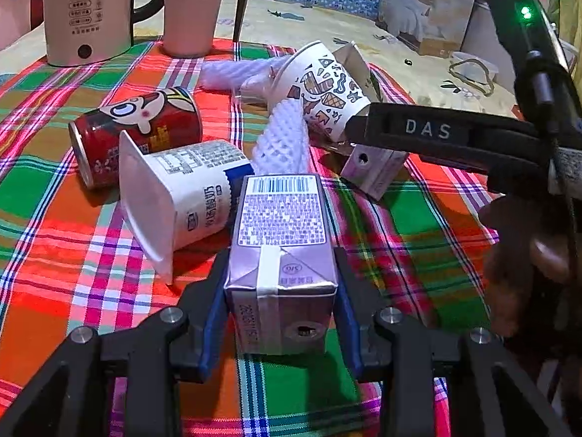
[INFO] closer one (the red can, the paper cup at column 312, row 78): the red can
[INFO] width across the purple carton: 3.5 cm
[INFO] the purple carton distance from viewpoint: 9.1 cm
